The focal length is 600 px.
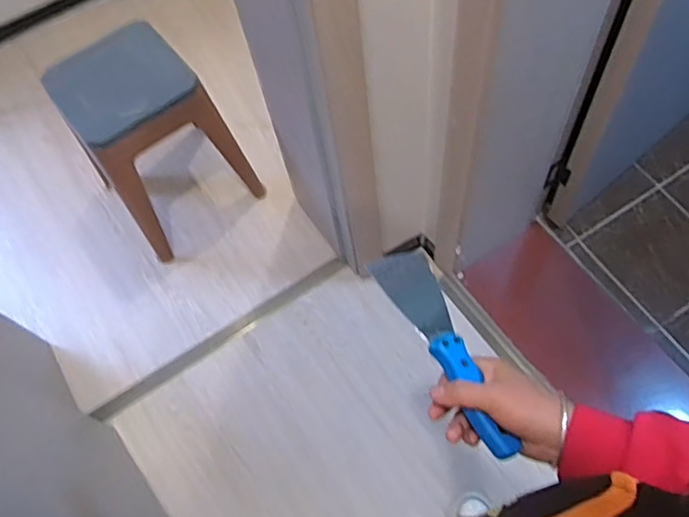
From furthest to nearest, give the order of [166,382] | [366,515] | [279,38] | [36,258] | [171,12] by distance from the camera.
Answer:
1. [171,12]
2. [36,258]
3. [166,382]
4. [366,515]
5. [279,38]

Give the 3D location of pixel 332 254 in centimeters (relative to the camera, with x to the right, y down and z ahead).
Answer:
(-3.3, -1.2, 163.4)

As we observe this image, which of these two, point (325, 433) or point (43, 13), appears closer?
point (325, 433)

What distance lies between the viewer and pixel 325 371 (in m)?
1.50

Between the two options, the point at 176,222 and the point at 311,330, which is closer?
the point at 311,330

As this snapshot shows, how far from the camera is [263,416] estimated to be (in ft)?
4.82

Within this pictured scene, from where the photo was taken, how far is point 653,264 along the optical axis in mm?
1538

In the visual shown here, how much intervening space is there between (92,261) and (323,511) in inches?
36.94

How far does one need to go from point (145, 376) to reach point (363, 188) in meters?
0.75

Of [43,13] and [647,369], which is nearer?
[647,369]

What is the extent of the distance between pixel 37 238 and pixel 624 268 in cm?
163.9

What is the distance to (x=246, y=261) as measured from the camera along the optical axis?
5.486ft

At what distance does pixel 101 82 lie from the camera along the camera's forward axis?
1338 mm

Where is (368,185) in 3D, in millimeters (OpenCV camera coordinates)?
(50, -150, 1227)

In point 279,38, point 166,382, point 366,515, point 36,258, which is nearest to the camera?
point 279,38

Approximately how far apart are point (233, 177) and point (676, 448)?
1484 mm

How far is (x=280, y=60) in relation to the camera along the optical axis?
1.08m

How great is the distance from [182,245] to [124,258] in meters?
0.16

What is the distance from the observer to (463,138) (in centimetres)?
108.5

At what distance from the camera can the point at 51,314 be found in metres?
1.64

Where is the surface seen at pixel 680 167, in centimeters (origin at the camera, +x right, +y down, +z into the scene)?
(96.3, -26.3, 166.5)

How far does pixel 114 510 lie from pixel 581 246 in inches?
50.78

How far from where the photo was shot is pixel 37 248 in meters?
1.75
